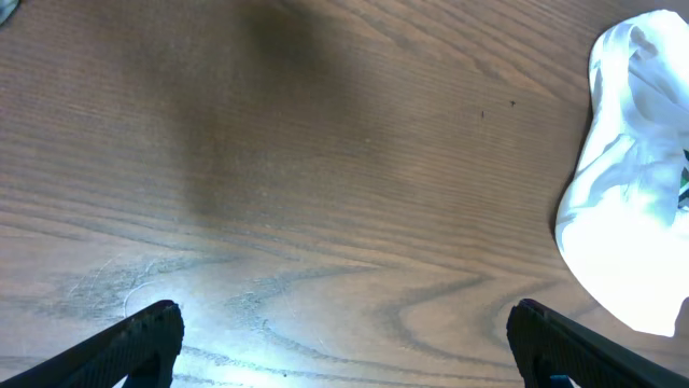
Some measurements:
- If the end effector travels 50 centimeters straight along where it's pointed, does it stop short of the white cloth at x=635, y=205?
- nope
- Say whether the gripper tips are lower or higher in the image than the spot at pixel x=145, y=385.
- higher
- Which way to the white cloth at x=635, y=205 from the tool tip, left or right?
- right
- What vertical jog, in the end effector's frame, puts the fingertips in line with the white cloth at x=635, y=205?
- 10.0 centimeters down
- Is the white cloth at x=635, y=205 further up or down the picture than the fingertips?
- up
